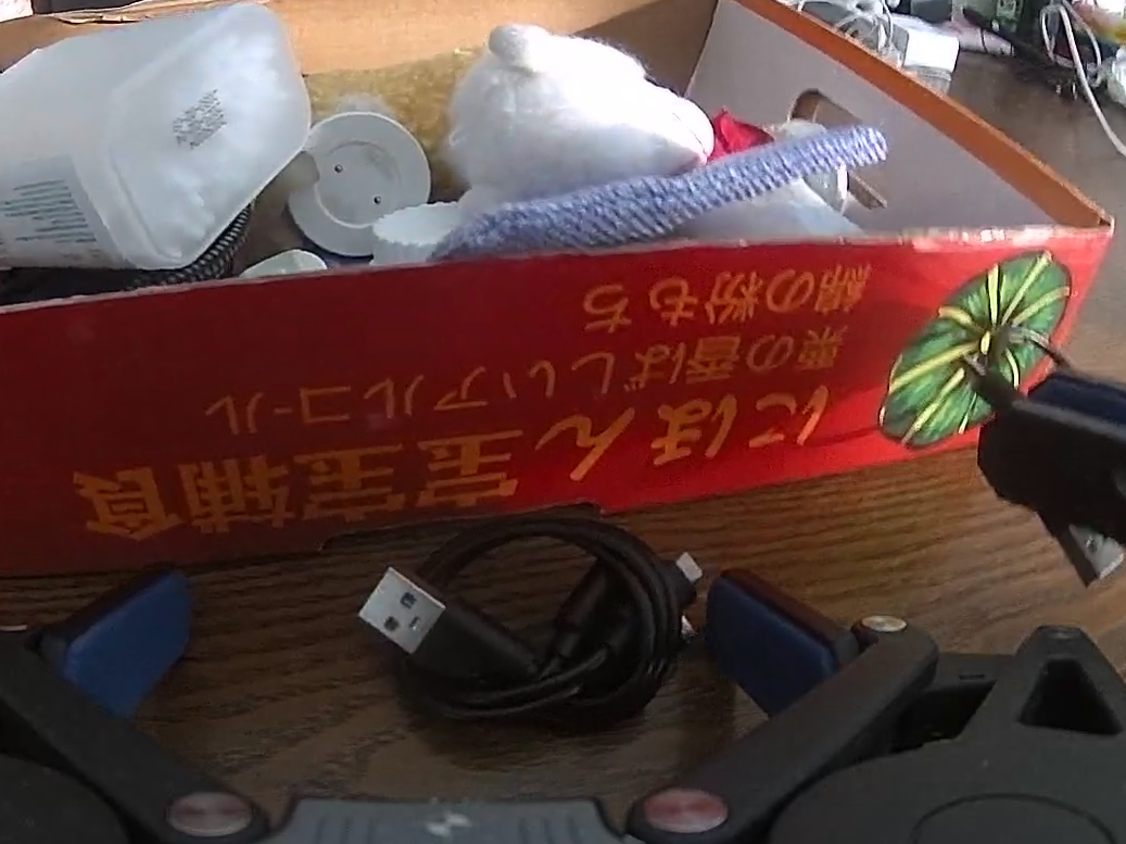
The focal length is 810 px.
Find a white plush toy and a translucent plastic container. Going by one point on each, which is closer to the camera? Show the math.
White plush toy: at (548, 115), depth: about 17.0 cm
Translucent plastic container: at (119, 145), depth: about 14.4 cm
Compare the depths: 14.4 < 17.0
Closer: translucent plastic container
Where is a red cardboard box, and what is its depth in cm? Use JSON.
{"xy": [223, 419], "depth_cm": 13.3}
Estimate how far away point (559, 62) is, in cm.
17.1
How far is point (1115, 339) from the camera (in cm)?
23.6
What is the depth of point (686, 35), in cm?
33.0
